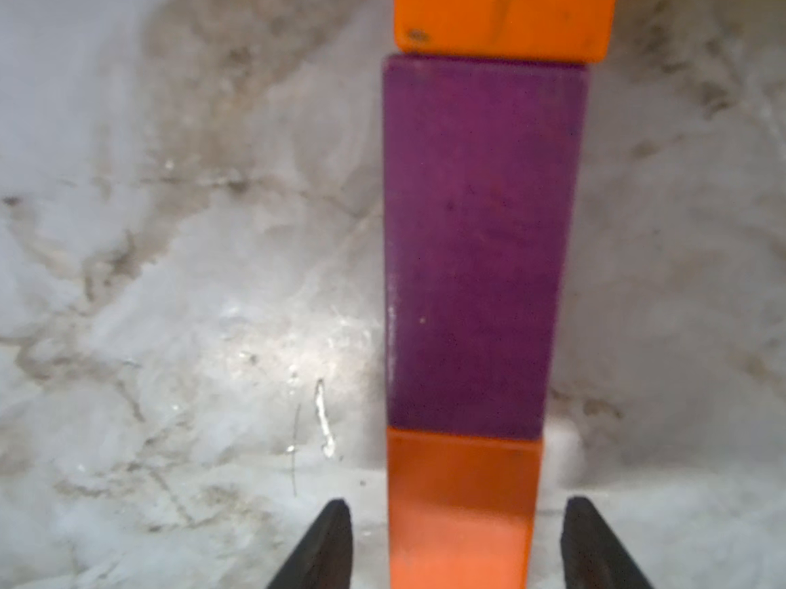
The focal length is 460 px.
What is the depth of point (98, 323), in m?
0.098
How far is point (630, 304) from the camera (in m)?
0.087
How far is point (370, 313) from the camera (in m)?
0.092
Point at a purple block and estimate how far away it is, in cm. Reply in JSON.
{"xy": [479, 120], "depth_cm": 6.4}
